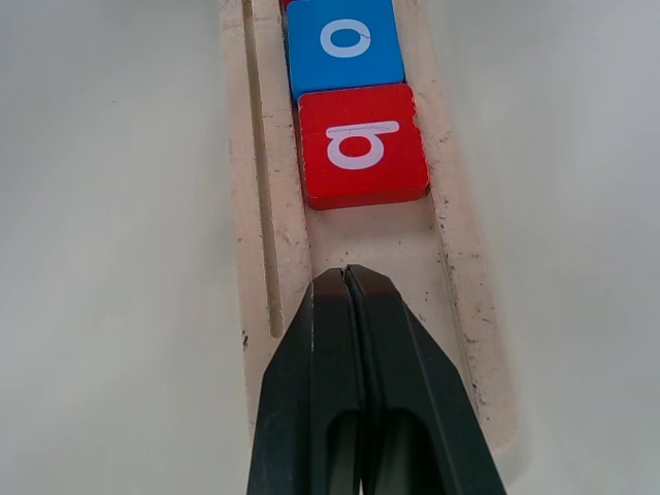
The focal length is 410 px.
Question: Could you tell me how far apart the spot at pixel 490,436 and the spot at pixel 410,90 really are?
Answer: 8.6 centimeters

Question: I want to know how far the spot at pixel 273,246 is from the camera.
Answer: 10.4 centimeters

Question: Tell me the distance from the camera to the spot at pixel 256,57.
Answer: 11.8 centimeters

Question: Which is at less depth: the spot at pixel 490,436 or the spot at pixel 461,129?
Answer: The spot at pixel 490,436

